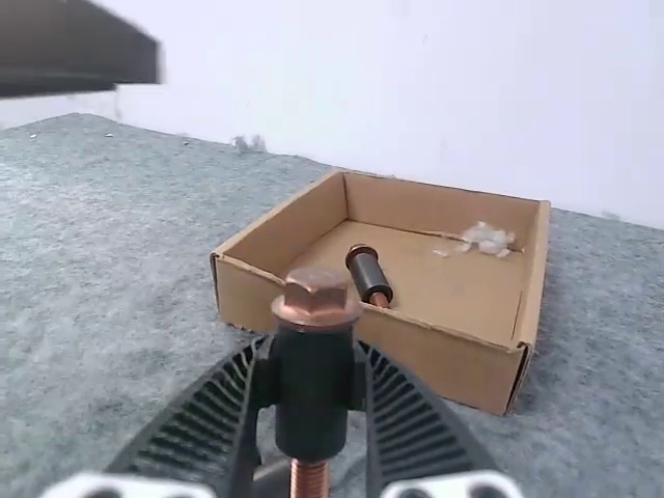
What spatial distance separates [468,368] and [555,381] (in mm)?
53

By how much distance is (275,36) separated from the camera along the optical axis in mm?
435

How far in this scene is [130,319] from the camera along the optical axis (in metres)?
0.261

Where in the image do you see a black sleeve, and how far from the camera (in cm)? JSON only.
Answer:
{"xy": [310, 406], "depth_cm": 11.0}

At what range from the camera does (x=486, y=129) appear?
395 mm

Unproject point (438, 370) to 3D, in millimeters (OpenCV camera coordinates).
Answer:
(51, 58, 215)

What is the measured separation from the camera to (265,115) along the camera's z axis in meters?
0.480

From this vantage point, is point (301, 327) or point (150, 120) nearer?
point (301, 327)

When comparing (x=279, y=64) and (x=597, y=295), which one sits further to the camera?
(x=279, y=64)

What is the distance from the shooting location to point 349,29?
0.403 meters

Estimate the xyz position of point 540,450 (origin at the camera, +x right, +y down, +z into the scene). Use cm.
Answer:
(8.7, 8.5, 19.4)

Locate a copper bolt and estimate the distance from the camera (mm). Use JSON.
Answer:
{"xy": [314, 295], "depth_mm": 106}

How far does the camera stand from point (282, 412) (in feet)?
0.375

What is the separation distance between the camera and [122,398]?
0.212 m

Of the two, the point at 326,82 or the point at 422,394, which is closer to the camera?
the point at 422,394

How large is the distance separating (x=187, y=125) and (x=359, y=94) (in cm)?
21.3

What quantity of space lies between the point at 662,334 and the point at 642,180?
0.163m

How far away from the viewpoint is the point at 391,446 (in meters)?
0.084

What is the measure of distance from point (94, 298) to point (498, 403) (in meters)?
0.225

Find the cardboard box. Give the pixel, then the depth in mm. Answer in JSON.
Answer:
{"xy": [457, 363], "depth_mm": 209}
